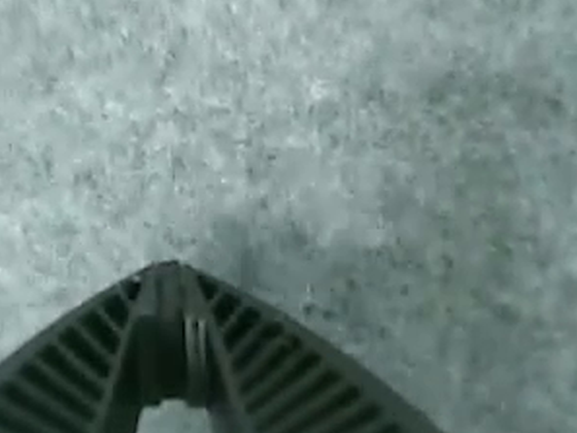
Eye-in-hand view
Find the real distance, not the image one, between pixel column 541, row 72 and pixel column 288, row 125. Give it in m. Return JSON.
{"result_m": 0.050}
At what distance from the camera does pixel column 230, row 121 appear? Give it in m. Return JSON.
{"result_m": 0.164}
Judge whether pixel column 541, row 72 lies more than 0.35 m away from the camera. Return JSON.
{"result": false}
What's the spatial distance between pixel column 230, row 121 and pixel column 30, row 282? Give it in m. Return JSON.
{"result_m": 0.047}
checking depth order, pixel column 282, row 331 or pixel column 288, row 125 nearer the camera? Return JSON.
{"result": "pixel column 282, row 331"}
Could you estimate how far pixel column 136, row 327 is from the camera? Give it in m. Return JSON.
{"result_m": 0.115}
What's the 3D distance pixel column 282, row 331 to pixel column 18, row 37? Give it in m. Return JSON.
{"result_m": 0.088}
Pixel column 18, row 37 is how far from the camera? Give it in m. Return JSON.
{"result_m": 0.165}
